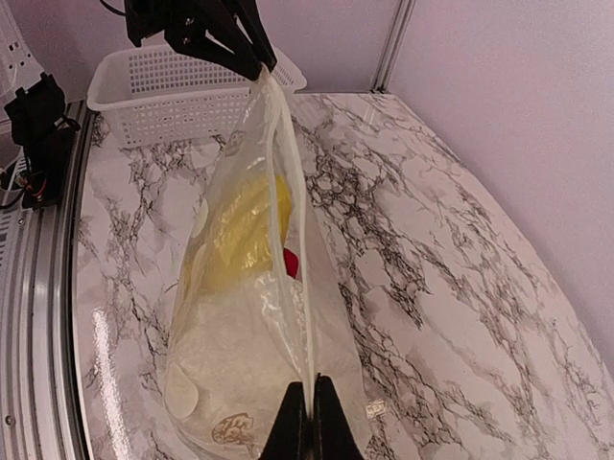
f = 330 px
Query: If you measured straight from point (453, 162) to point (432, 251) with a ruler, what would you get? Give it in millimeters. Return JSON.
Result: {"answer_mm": 270}
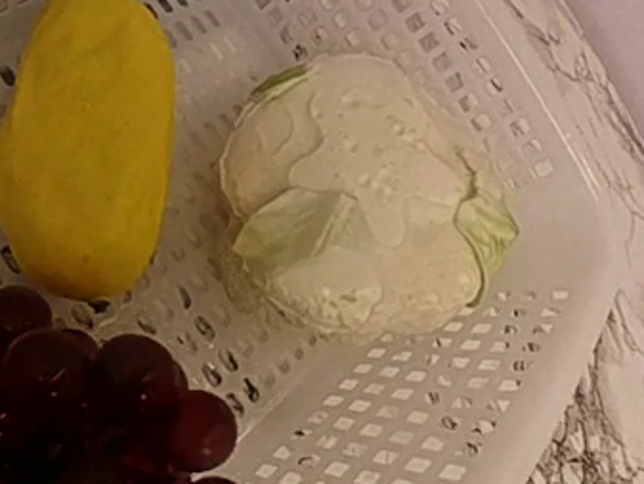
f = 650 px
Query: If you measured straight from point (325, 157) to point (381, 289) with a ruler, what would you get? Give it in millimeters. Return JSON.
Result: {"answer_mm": 50}
